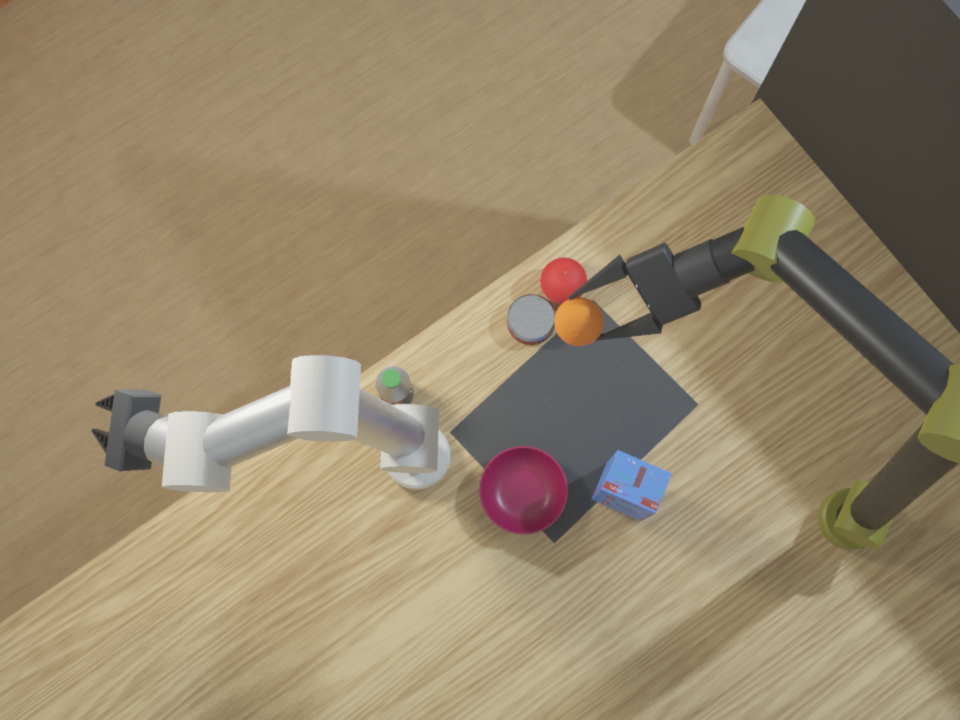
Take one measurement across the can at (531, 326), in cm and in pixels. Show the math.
Actual size ≈ 8.8 cm
Edge pixels: (531, 294), (531, 344)
Size in pixels = 344 - 294 = 50 px
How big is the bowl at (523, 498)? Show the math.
Actual size ≈ 14.5 cm
Edge pixels: (523, 446), (523, 534)
Size in pixels = 534 - 446 = 88 px
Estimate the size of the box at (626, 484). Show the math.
Actual size ≈ 9.9 cm
Edge pixels: (602, 473), (661, 499)
Size in pixels = √((661 - 602)² + (499 - 473)²) = 64 px
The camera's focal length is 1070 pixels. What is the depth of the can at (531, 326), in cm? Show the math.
Depth = focal length × actual size / size in pixels = 1070 × 8.8 / 50 = 188.3 cm
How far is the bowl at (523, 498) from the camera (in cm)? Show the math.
Depth = focal length × actual size / size in pixels = 1070 × 14.5 / 88 = 176.3 cm
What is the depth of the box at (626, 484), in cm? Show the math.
Depth = focal length × actual size / size in pixels = 1070 × 9.9 / 64 = 165.5 cm
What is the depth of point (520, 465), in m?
1.810
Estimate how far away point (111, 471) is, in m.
2.654
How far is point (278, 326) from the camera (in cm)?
273.6
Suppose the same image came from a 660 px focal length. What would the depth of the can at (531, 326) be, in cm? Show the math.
Depth = focal length × actual size / size in pixels = 660 × 8.8 / 50 = 116.2 cm
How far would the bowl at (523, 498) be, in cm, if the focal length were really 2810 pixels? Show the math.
Depth = focal length × actual size / size in pixels = 2810 × 14.5 / 88 = 463.0 cm
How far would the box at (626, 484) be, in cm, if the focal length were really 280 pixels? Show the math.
Depth = focal length × actual size / size in pixels = 280 × 9.9 / 64 = 43.3 cm
